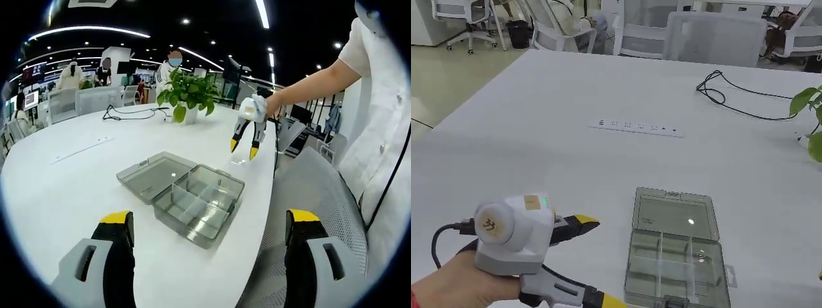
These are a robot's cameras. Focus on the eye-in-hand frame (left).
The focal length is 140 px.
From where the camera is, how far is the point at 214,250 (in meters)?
0.176

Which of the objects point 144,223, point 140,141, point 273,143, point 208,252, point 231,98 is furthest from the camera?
point 231,98

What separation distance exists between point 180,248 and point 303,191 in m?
0.280

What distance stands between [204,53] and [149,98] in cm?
276.7

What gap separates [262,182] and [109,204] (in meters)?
0.394

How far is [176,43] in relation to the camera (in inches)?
144.92

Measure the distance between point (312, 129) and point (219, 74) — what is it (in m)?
4.129

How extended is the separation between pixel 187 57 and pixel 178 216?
5.976 metres

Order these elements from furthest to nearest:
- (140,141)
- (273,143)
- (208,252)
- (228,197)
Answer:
(273,143) > (140,141) > (228,197) > (208,252)

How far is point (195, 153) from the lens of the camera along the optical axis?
0.456 meters

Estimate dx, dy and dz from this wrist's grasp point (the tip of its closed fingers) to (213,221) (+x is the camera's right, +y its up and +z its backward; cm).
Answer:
(0.6, -6.9, -11.4)

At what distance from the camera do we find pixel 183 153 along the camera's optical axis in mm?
444

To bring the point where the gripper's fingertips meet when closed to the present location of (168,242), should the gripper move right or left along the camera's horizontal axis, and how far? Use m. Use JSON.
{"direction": "left", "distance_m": 0.067}

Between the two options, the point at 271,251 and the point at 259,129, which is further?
the point at 259,129

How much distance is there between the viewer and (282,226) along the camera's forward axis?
0.220m

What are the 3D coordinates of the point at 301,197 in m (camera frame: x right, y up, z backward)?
(0.208, -0.098, -0.237)

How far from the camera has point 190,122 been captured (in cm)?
73.8

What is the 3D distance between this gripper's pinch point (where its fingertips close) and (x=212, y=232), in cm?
12.1

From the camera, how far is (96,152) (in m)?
0.329

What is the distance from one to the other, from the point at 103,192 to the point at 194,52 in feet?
18.632

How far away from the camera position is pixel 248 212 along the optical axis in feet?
0.861

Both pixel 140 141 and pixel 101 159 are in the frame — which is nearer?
pixel 101 159

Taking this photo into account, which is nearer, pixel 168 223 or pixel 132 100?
pixel 168 223

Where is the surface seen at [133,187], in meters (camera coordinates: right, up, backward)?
(-0.143, -0.065, -0.224)

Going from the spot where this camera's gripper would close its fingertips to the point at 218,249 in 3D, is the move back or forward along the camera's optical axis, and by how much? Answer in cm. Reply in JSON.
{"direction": "forward", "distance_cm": 6.3}

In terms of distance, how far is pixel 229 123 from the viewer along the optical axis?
94.1 centimetres

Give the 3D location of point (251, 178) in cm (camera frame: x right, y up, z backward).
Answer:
(12.7, -7.5, -38.2)
